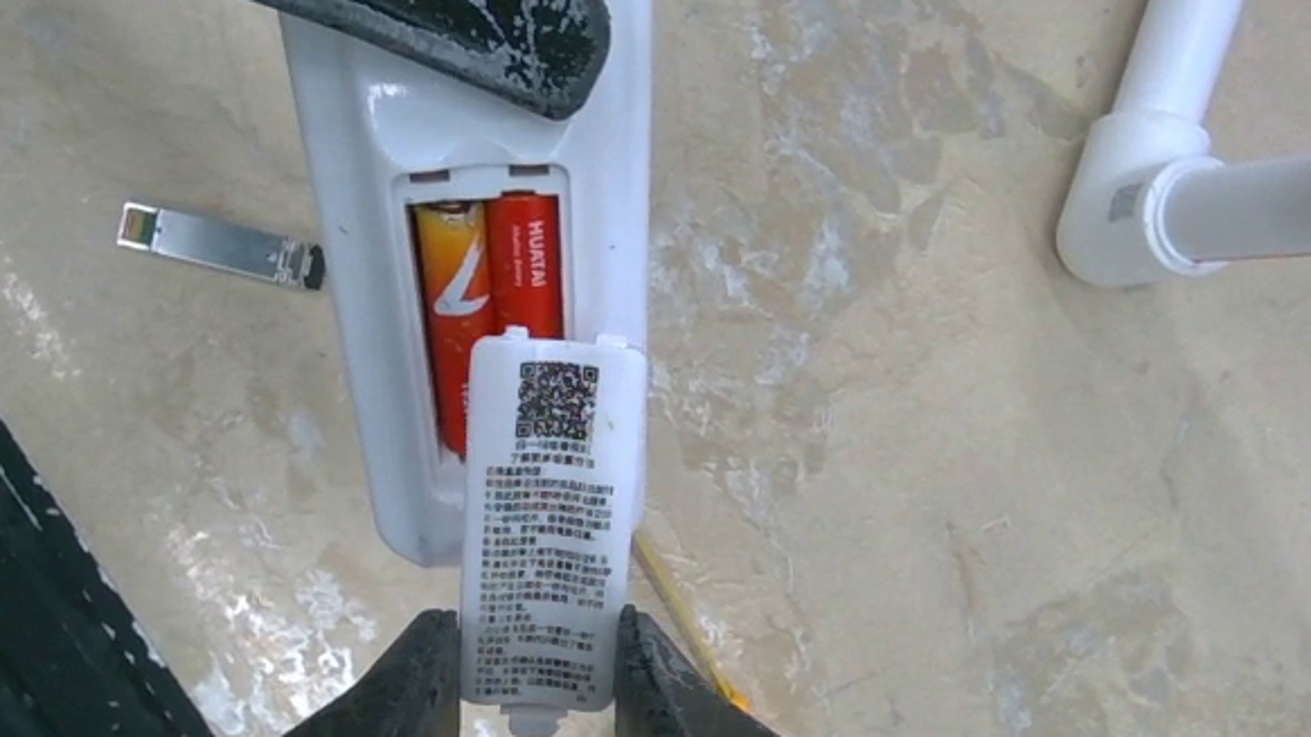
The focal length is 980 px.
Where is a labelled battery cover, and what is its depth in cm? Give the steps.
Pixel: (559, 391)
Edges: (542, 736), (560, 340)
Apparent span = sqrt((560 - 542)^2 + (736 - 340)^2) = 396 px
Actual span ≈ 5.6 cm
Depth = focal length * actual span / apparent span = 980 * 5.6 / 396 = 13.9 cm
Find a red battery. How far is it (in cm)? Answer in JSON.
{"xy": [525, 235], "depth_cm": 13.6}
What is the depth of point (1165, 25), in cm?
29.2
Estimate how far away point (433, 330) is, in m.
0.145
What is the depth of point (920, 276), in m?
0.312
